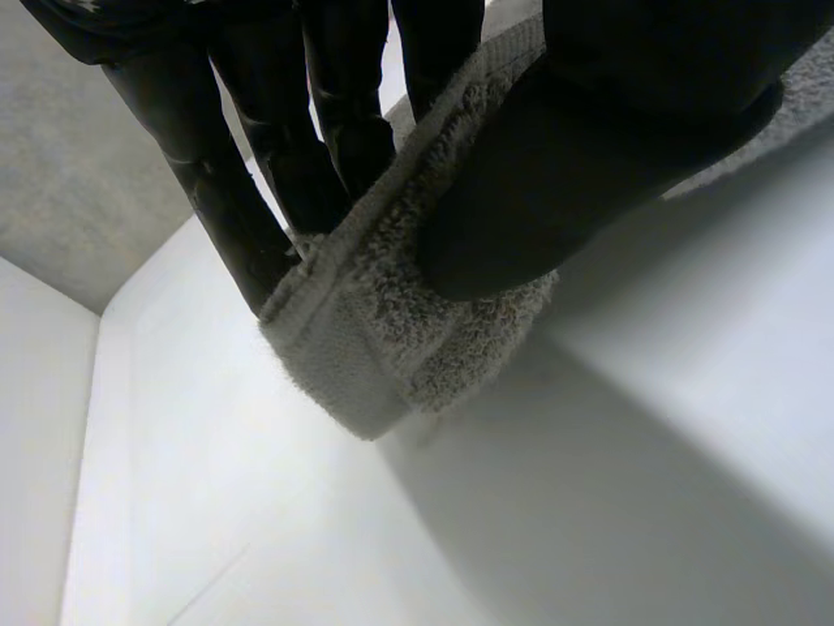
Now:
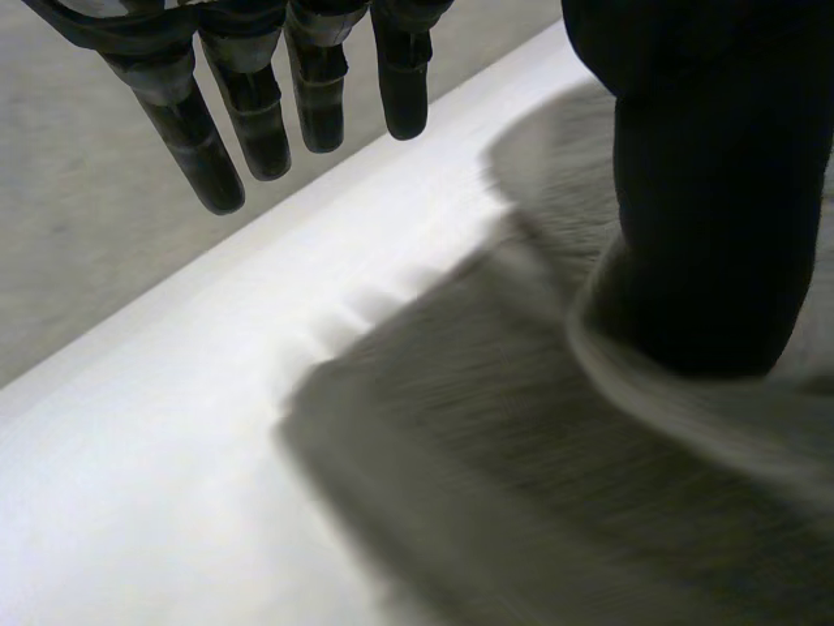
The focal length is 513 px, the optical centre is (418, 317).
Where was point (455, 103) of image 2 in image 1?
out of view
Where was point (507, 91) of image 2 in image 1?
out of view
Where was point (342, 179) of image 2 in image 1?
out of view
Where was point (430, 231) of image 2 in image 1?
out of view
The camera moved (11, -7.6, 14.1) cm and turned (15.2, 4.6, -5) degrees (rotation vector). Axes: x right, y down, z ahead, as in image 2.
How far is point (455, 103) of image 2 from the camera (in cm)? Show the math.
Same point in image 1: out of view, so can't triangulate
Depth ≈ 58.8 cm
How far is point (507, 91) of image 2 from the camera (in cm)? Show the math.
Same point in image 1: out of view, so can't triangulate
Depth ≈ 50.7 cm
